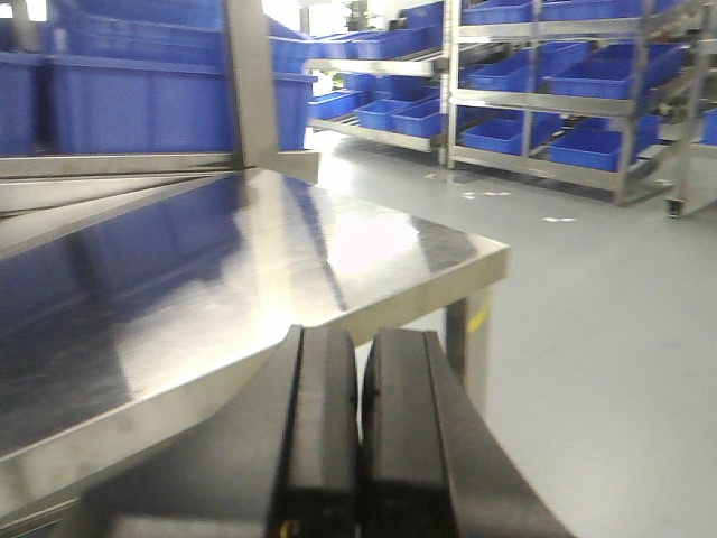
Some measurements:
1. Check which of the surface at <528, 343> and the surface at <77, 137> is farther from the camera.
The surface at <528, 343> is further away.
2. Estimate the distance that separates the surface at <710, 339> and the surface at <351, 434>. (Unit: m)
It's about 2.12 meters.
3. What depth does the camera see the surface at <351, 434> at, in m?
Close to 0.09 meters.
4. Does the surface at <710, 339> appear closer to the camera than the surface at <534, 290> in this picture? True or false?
True
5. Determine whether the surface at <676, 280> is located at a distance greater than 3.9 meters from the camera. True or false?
False
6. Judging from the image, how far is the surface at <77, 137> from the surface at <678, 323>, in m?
Around 1.94 meters, point to point.
